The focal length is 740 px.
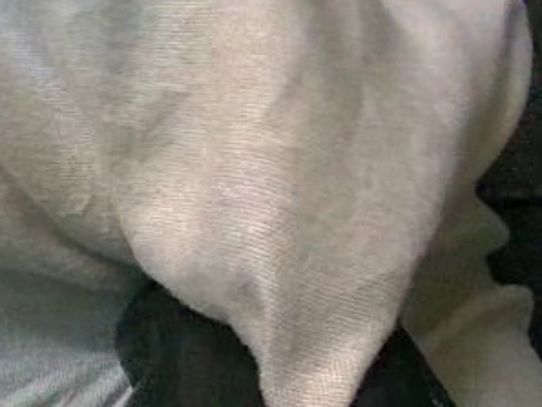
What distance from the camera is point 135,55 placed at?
75mm

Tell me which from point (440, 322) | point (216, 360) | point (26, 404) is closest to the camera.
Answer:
point (216, 360)

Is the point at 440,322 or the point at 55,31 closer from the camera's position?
the point at 55,31

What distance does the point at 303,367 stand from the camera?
0.07 meters

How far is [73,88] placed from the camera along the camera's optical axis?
0.07 m

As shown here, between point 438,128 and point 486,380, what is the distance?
0.05m

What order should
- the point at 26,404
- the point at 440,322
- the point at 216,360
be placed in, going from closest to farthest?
1. the point at 216,360
2. the point at 26,404
3. the point at 440,322

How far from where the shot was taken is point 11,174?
77 mm

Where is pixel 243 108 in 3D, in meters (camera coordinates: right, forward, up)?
(-0.003, 0.072, 0.009)

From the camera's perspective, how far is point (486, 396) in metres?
0.11

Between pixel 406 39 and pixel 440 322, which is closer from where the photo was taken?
pixel 406 39

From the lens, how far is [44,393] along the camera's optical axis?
0.09 meters

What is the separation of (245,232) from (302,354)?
1.2 centimetres

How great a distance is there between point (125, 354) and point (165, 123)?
0.03 m

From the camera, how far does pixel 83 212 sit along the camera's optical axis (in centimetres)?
8.0

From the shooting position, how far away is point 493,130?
9.5 centimetres

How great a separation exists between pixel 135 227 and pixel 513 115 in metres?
0.05

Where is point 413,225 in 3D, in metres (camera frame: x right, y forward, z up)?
(0.014, 0.073, -0.002)

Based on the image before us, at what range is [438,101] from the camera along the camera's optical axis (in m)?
0.08

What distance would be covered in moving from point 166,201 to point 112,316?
2.6cm

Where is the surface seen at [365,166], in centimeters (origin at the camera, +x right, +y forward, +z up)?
(0.9, 7.3, 0.3)
